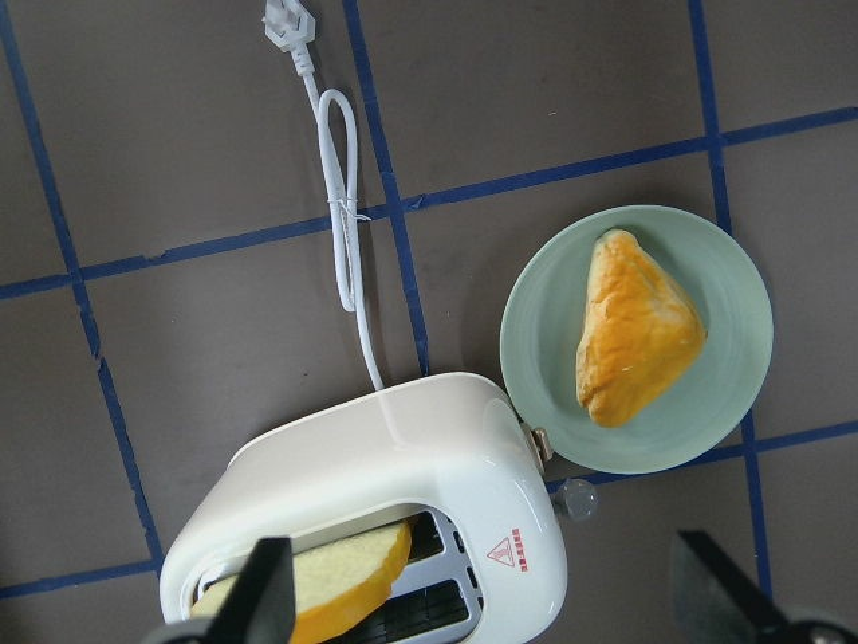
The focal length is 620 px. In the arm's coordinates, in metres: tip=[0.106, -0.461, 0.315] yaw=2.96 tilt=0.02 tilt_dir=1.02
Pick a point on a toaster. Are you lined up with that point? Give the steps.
Toaster: pixel (436, 450)
Spot straight below the gripper: (451, 353)
Offset right in the image ≈ -0.012 m
Offset up in the image ≈ -0.030 m
Image right, in the arm's axes = (cos(yaw), sin(yaw)) = (cos(2.96), sin(2.96)) = (-0.984, 0.181)
Image up, in the arm's axes = (-sin(yaw), cos(yaw)) = (-0.181, -0.984)
Move = offset right × image right + offset up × image up = -0.012 × (-0.984, 0.181) + (-0.030) × (-0.181, -0.984) = (0.017, 0.027) m
Goal = tip + move = (0.106, -0.461) + (0.017, 0.027) = (0.123, -0.434) m
Distance to move = √(0.017² + 0.027²) = 0.032 m
Lined up (within 0.02 m)? 0.032 ≥ 0.02, so no
